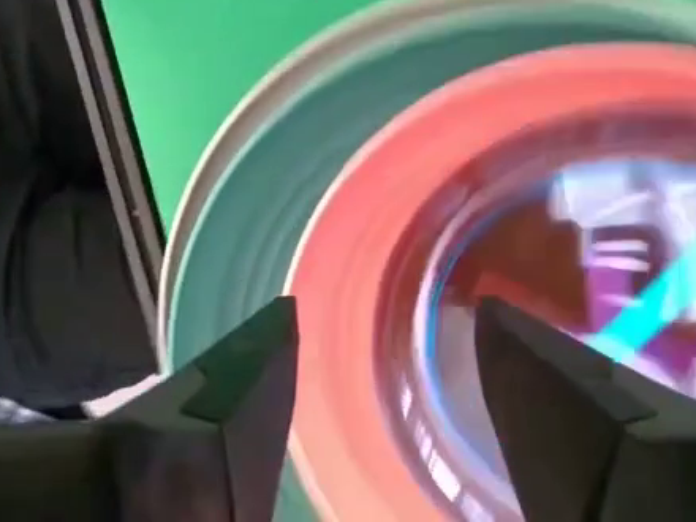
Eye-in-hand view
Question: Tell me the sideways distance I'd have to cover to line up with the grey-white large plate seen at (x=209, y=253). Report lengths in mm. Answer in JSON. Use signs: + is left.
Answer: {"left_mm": 62}

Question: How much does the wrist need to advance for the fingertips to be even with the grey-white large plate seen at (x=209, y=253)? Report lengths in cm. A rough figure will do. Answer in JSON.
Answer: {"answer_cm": 9}

